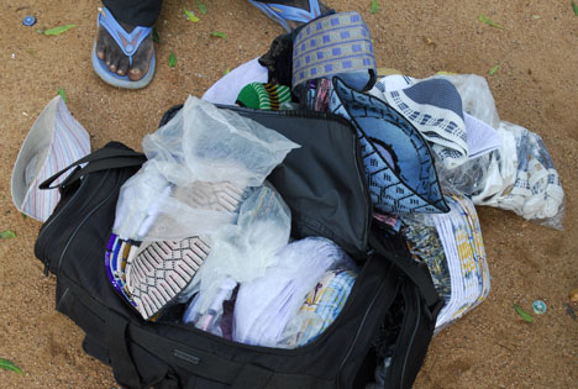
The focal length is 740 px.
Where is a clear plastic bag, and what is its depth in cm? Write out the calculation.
Location: (195, 171)
Endpoints: (116, 232), (262, 126)
Span in pixels = sqrt((262 - 116)^2 + (232 - 126)^2) = 180 px
Physical span: about 26.7 cm
Distance = focal length * physical span / span in pixels = 740 * 26.7 / 180 = 109.8 cm
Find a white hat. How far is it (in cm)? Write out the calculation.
Location: (47, 158)
Endpoints: (25, 214), (66, 105)
Span in pixels = sqrt((66 - 25)^2 + (214 - 105)^2) = 116 px
Physical span: about 21.6 cm
Distance = focal length * physical span / span in pixels = 740 * 21.6 / 116 = 137.8 cm
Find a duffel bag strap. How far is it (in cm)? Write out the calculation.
Location: (99, 163)
Endpoints: (38, 185), (143, 154)
Span in pixels = sqrt((143 - 38)^2 + (185 - 154)^2) = 109 px
Physical span: about 16.9 cm
Distance = focal length * physical span / span in pixels = 740 * 16.9 / 109 = 114.7 cm
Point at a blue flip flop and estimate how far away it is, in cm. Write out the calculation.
Location: (126, 48)
Endpoints: (108, 9), (131, 88)
Span in pixels = sqrt((131 - 108)^2 + (88 - 9)^2) = 82 px
Physical span: about 16.9 cm
Distance = focal length * physical span / span in pixels = 740 * 16.9 / 82 = 152.5 cm
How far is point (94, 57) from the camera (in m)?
1.52
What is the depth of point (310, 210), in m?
1.14
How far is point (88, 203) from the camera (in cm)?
113.0
